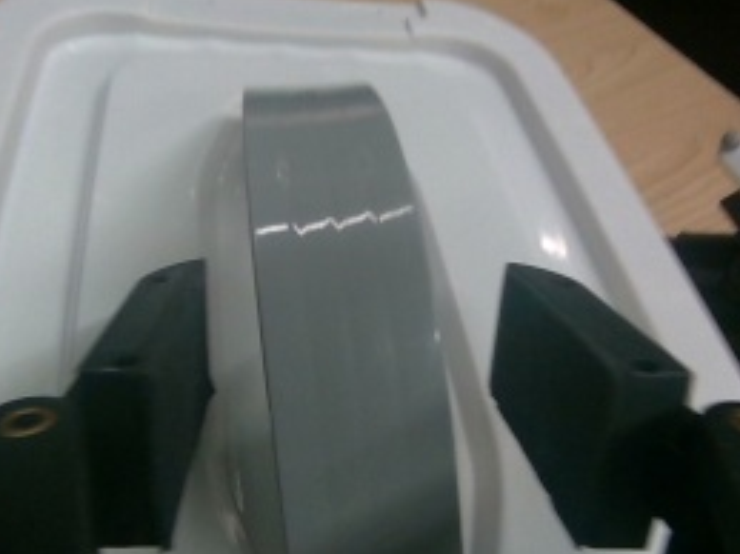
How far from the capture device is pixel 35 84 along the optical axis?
15.4 cm

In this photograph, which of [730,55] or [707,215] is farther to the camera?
[730,55]

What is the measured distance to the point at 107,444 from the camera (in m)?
0.07

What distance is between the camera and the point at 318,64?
19.2cm

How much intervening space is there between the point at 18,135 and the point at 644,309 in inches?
6.43

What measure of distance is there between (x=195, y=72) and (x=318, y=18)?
45 mm

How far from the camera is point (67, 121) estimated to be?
0.502ft

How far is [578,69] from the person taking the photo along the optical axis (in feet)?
1.64

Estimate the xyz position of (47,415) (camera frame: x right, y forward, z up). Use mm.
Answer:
(-36, 64, -15)

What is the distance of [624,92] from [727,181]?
98 mm

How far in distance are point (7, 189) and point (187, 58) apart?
0.07 metres

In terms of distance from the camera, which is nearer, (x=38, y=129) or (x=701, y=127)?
(x=38, y=129)

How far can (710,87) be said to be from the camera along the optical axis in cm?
54.2

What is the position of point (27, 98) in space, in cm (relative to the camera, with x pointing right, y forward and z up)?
(-8.7, 14.9, 4.6)

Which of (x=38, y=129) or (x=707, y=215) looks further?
(x=707, y=215)

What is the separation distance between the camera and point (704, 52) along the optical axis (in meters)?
1.03

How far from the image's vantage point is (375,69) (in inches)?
7.89

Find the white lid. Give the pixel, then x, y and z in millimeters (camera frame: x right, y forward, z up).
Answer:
[21, 235], at (-79, 133, 10)
